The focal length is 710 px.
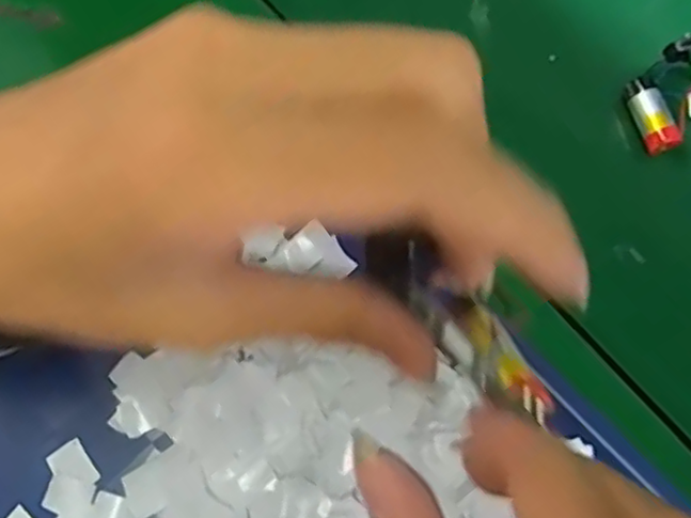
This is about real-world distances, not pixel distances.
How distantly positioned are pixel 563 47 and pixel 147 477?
11.34 inches

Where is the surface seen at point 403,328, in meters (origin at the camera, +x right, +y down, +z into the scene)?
(0.014, 0.016, 0.168)

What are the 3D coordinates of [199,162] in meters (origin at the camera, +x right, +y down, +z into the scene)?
(-0.023, -0.015, 0.113)

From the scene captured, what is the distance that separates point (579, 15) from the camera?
0.372 m

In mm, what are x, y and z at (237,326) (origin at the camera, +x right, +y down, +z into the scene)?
(-25, 16, 164)

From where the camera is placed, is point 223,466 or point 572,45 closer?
point 223,466

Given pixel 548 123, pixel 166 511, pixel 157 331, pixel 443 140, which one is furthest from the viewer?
pixel 548 123

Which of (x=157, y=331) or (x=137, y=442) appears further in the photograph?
(x=137, y=442)

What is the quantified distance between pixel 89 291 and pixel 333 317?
55 millimetres

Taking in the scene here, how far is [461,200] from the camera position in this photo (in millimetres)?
126

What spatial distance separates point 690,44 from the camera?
344mm

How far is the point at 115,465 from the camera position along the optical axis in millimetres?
295

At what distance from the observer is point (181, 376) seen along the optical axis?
0.302 m

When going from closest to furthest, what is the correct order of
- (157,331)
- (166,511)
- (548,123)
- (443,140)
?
(443,140), (157,331), (166,511), (548,123)

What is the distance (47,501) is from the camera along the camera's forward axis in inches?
11.37

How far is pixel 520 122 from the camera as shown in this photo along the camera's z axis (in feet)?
1.203

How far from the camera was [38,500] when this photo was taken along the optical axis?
0.289m

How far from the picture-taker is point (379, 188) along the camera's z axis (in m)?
0.122

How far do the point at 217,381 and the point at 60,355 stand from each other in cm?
7.0

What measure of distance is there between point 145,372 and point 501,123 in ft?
0.703

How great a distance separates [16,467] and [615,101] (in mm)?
328

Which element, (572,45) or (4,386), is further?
(572,45)

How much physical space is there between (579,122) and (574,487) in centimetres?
27.5
